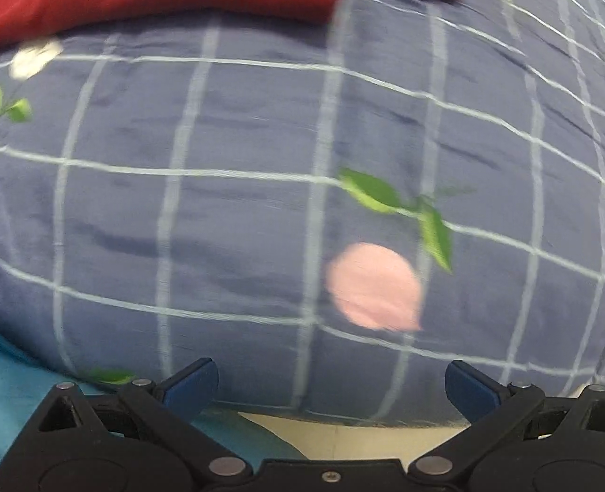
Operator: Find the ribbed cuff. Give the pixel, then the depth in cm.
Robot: Not in the image.
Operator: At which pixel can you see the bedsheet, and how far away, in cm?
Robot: [242, 199], 17 centimetres
